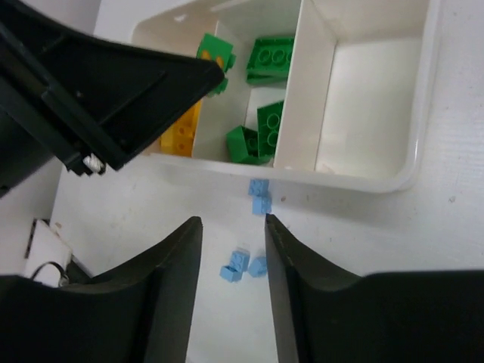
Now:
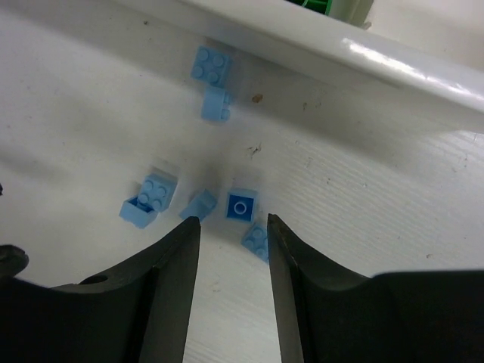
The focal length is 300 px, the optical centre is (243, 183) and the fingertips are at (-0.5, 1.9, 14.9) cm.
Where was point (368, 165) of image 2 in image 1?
[353, 225]
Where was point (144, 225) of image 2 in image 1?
[231, 280]
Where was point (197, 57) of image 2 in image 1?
[249, 185]
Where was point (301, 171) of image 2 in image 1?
[313, 236]
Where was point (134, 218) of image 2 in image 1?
[227, 276]
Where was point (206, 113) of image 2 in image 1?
[254, 211]
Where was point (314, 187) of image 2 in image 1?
[323, 245]
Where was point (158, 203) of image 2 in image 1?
[238, 266]
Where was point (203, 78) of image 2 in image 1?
[253, 193]
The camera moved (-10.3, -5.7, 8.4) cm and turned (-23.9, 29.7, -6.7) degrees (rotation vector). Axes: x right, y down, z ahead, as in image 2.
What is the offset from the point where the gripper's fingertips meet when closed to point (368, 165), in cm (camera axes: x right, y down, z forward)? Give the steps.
Same point in image 1: (353, 225)
Lens distortion: small
Without the rotation = (353, 225) rotated by (23.9, -29.7, 6.7) degrees = (193, 99)
Parallax in x = 193 - 368 = -175 px
Pixels from centre = 193 - 243 = -50 px
Depth = (focal length * move right - pixels from centre * move ahead) / parallax = (300 * (-10.3) - (-50) * 8.4) / (-175) = (-3090 - (-420)) / (-175) = -2670 / (-175) = 15.3 cm
Right of the camera = (x - centre x) * depth / focal length = (368 - 243) * 15.3 / 300 = 6.4 cm
Down from the camera = (y - centre y) * depth / focal length = (165 - 183) * 15.3 / 300 = -0.9 cm
Offset = (right, down, depth) - fingertips = (6.4, -0.9, 15.3) - (-0.5, 1.9, 14.9) = (6.9, -2.8, 0.4) cm
Is that point where the fingertips would close? no
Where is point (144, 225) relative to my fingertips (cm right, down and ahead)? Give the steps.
Same point in image 1: (231, 280)
Lens distortion: small
Without the rotation = (231, 280) rotated by (23.9, -29.7, 6.7) degrees = (53, 142)
Parallax in x = 53 - 144 = -91 px
Pixels from centre = 53 - 243 = -190 px
Depth = (focal length * move right - pixels from centre * move ahead) / parallax = (300 * (-10.3) - (-190) * 8.4) / (-91) = (-3090 - (-1596)) / (-91) = -1494 / (-91) = 16.4 cm
Right of the camera = (x - centre x) * depth / focal length = (144 - 243) * 16.4 / 300 = -5.4 cm
Down from the camera = (y - centre y) * depth / focal length = (225 - 183) * 16.4 / 300 = 2.3 cm
Offset = (right, down, depth) - fingertips = (-5.4, 2.3, 16.4) - (-0.5, 1.9, 14.9) = (-4.9, 0.4, 1.5) cm
Is that point where the fingertips would close? maybe
